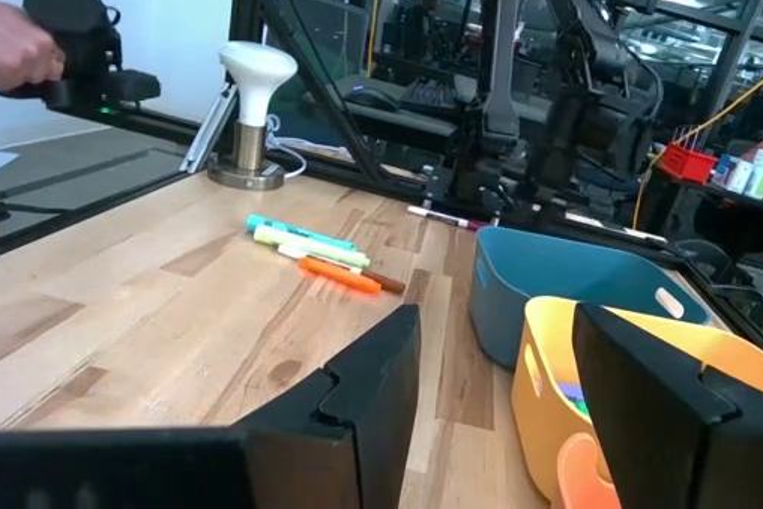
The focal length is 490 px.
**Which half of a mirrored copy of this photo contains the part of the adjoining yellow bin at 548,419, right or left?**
left

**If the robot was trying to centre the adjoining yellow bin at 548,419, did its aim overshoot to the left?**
yes

